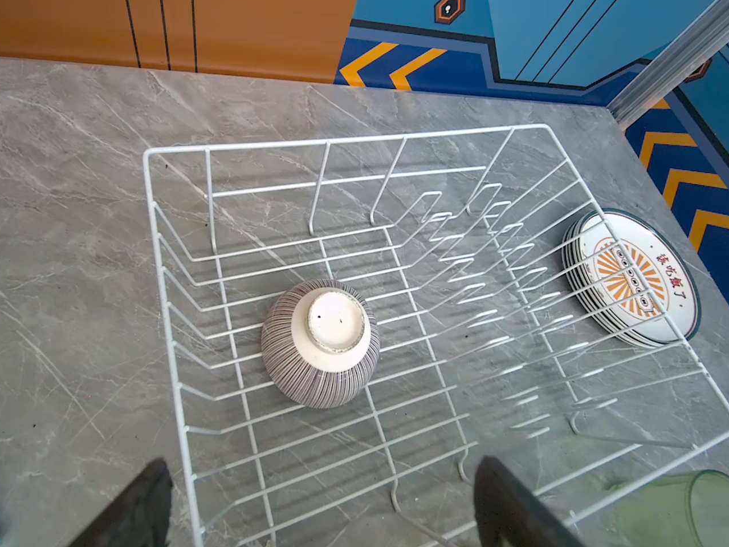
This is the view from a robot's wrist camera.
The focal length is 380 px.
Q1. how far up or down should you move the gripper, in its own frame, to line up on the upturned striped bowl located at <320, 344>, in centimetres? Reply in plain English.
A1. The gripper's vertical error to the upturned striped bowl located at <320, 344>, expressed in its own frame, is 10.3 cm down.

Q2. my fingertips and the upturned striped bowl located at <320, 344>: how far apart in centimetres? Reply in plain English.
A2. Measured at the fingertips, my distance to the upturned striped bowl located at <320, 344> is 21.1 cm.

